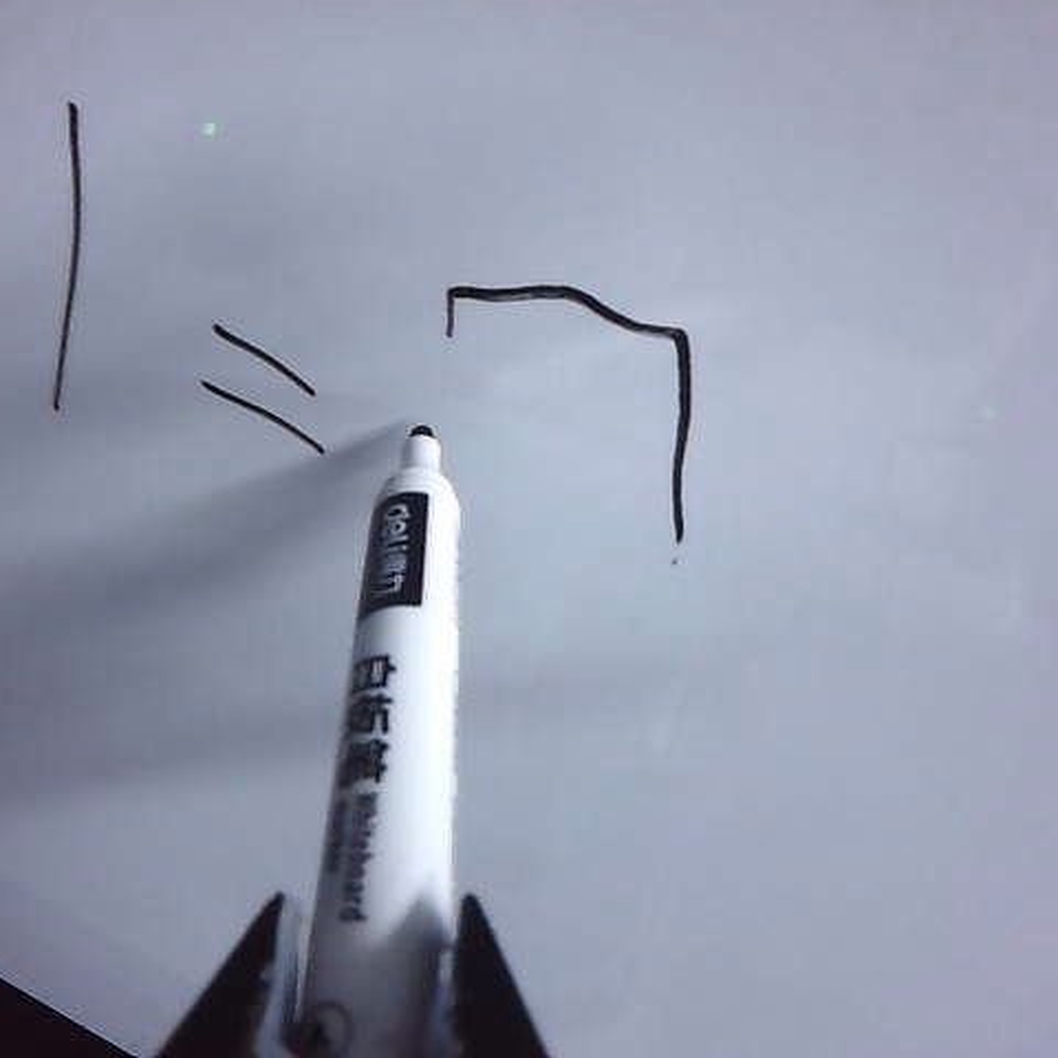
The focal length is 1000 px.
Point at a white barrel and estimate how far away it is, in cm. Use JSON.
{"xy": [386, 810], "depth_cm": 11.1}
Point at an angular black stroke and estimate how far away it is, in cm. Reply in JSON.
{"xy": [543, 292], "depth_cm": 17.7}
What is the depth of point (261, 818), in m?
0.286
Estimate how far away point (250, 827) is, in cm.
28.9
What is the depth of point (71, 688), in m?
0.288
